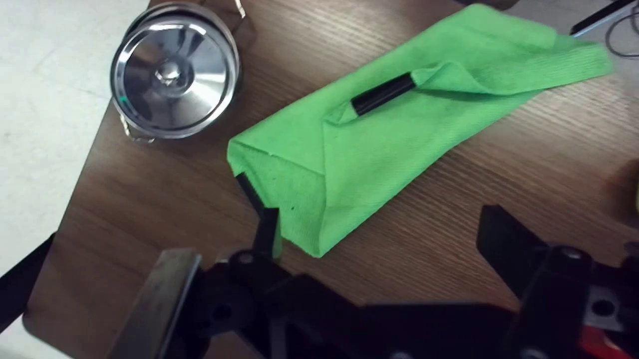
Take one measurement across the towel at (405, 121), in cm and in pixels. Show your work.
Real span ≈ 26.7 cm
Edge pixels: (263, 205), (558, 33)
Span in pixels = √((558 − 263)² + (205 − 33)²) = 341 px
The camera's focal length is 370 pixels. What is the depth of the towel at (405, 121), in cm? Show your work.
Depth = focal length × real span / span in pixels = 370 × 26.7 / 341 = 29.0 cm
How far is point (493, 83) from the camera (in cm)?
26.5
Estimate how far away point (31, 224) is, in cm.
118.6
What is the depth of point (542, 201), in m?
0.292
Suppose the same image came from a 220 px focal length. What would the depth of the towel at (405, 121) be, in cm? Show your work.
Depth = focal length × real span / span in pixels = 220 × 26.7 / 341 = 17.2 cm
